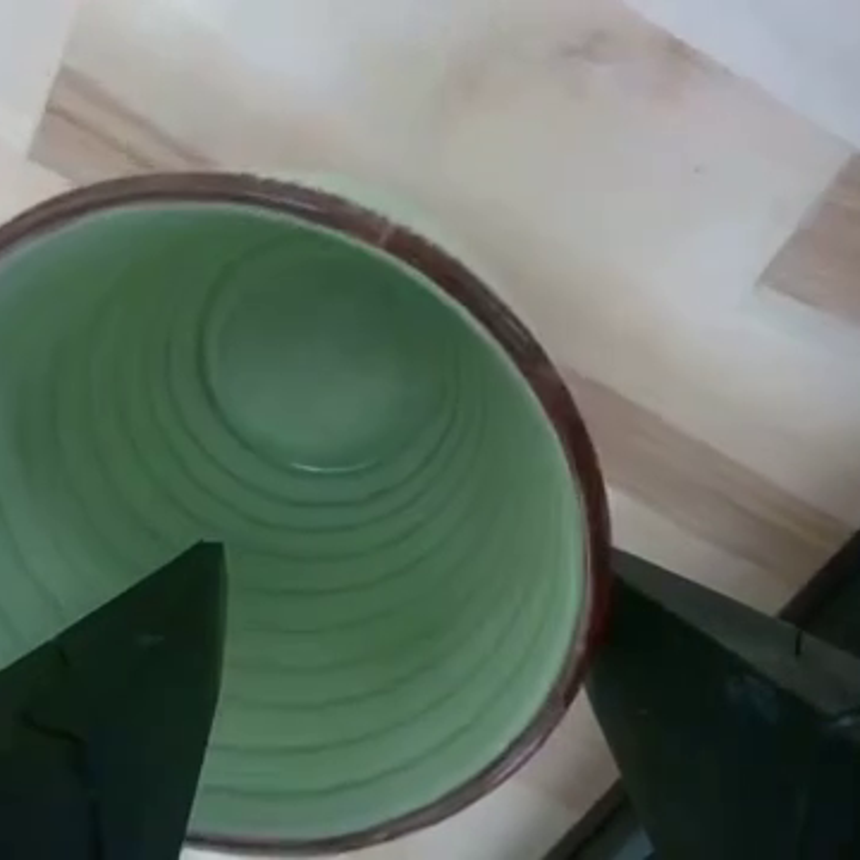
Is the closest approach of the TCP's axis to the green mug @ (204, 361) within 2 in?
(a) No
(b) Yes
(b) Yes
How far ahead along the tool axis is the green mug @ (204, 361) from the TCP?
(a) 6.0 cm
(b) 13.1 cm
(a) 6.0 cm
